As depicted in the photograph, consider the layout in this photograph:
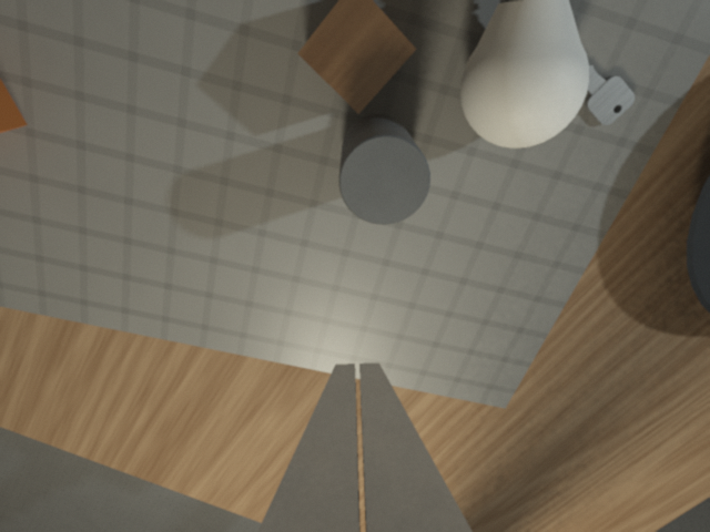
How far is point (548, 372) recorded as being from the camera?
28.8 cm

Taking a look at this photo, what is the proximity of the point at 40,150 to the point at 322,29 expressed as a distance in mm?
161

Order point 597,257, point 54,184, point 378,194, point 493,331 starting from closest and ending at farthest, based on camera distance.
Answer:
1. point 378,194
2. point 54,184
3. point 597,257
4. point 493,331

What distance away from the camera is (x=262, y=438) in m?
0.314

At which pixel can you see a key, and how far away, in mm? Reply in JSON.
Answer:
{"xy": [607, 98], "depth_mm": 206}

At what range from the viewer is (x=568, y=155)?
0.222 metres

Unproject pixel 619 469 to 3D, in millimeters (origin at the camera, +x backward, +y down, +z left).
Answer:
(-333, 159, -206)

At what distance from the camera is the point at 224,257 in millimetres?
247

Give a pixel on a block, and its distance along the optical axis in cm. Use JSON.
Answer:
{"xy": [356, 50], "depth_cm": 16.9}

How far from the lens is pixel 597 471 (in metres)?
0.334

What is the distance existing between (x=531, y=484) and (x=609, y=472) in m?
0.060

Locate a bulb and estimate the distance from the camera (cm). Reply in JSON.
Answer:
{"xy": [526, 73], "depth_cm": 15.9}

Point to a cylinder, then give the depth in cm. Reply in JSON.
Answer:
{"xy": [382, 171], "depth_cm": 16.6}

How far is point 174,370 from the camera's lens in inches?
11.22

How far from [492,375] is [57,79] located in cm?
29.8

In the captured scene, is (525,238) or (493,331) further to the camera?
(493,331)

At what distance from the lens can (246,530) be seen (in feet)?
5.231

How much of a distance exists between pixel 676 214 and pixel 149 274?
11.89 inches

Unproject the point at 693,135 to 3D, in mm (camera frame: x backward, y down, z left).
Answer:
(-218, -67, -173)

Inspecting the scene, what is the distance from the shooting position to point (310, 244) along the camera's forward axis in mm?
244

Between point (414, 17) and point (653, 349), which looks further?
point (653, 349)
